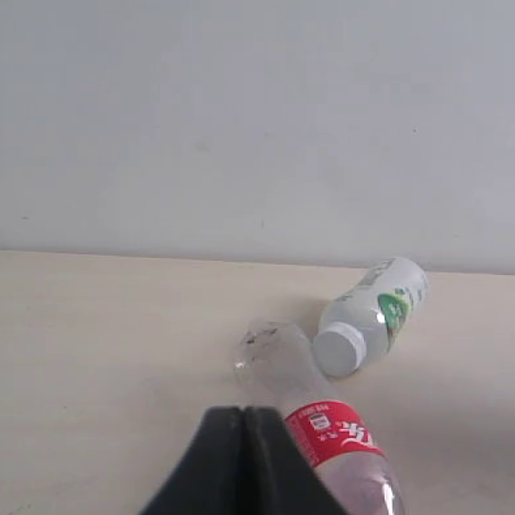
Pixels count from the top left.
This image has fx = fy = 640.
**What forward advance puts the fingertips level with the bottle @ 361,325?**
The bottle @ 361,325 is 38.1 cm ahead.

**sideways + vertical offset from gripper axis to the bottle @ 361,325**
It's 9.7 cm to the right and 14.5 cm down.

